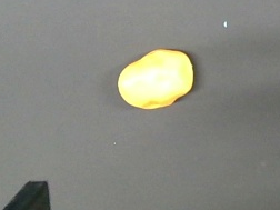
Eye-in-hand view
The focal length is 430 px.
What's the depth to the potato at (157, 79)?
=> about 520 millimetres
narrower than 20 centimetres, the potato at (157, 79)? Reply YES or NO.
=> YES
